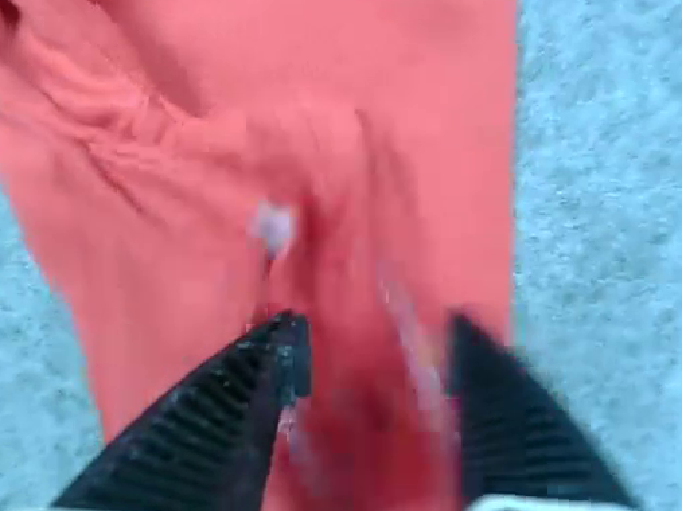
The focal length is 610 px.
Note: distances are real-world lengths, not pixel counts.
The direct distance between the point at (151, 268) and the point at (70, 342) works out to 42 mm.
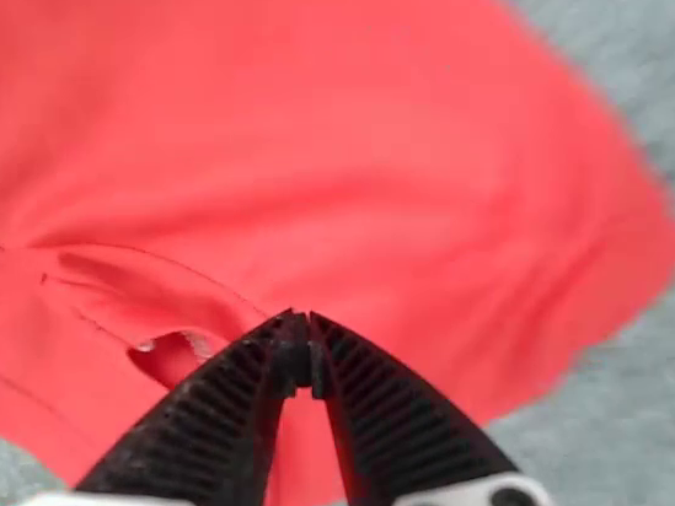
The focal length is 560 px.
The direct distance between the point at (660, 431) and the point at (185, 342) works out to 180 mm.
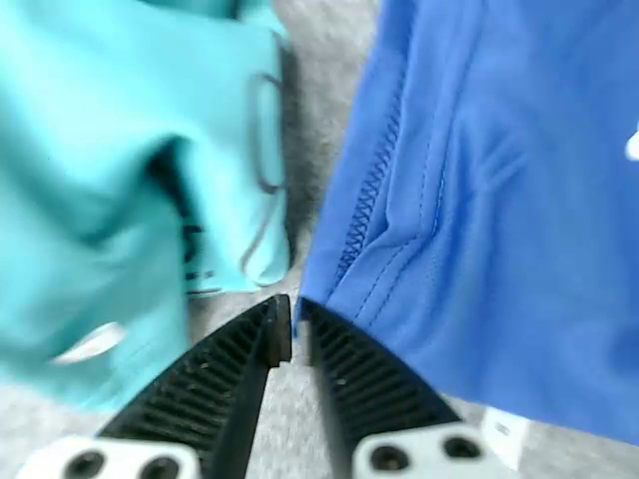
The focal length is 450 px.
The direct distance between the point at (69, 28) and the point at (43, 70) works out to 9 mm.
